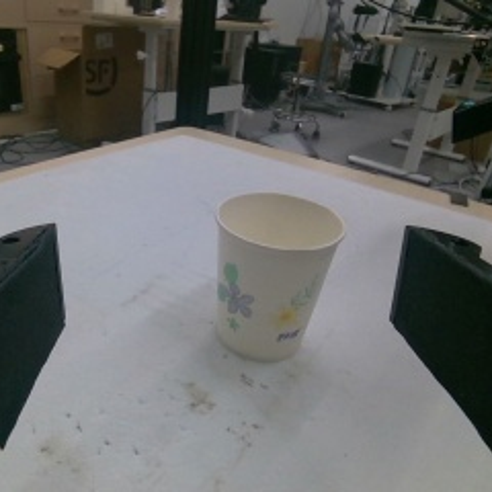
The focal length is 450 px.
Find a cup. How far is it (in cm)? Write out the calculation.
Location: (279, 230)
Edges: (278, 360), (281, 196)
Apparent size = sqrt((281 - 278)^2 + (360 - 196)^2) = 164 px
Actual size: about 9.8 cm
Depth = focal length * actual size / apparent size = 450 * 9.8 / 164 = 26.9 cm
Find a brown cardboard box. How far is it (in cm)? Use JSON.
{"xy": [99, 70], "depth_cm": 251.1}
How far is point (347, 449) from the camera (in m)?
0.212
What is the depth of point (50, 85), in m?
2.846
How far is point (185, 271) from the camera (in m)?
0.340
